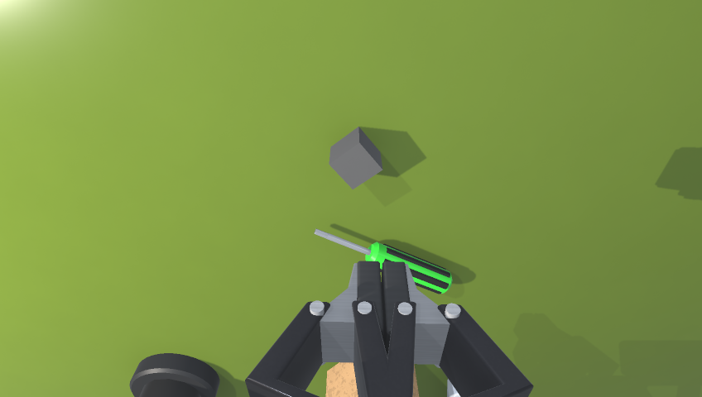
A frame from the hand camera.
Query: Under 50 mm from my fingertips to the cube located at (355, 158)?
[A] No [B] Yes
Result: A
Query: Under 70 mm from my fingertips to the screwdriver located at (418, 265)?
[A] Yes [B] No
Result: B
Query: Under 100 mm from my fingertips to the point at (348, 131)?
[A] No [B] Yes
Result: A
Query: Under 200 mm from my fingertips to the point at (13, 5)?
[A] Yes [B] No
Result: B
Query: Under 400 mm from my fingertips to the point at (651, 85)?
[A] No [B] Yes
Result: B
